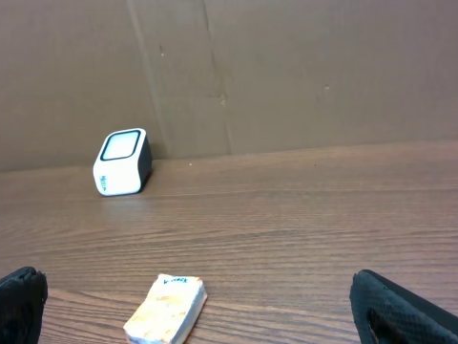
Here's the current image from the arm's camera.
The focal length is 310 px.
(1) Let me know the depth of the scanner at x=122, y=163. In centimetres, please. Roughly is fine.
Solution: 56 centimetres
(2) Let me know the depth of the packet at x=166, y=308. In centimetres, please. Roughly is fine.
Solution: 29 centimetres
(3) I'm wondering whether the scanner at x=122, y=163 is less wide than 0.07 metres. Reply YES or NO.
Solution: NO
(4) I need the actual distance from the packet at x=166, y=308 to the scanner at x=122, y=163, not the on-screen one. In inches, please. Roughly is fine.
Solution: 13 inches
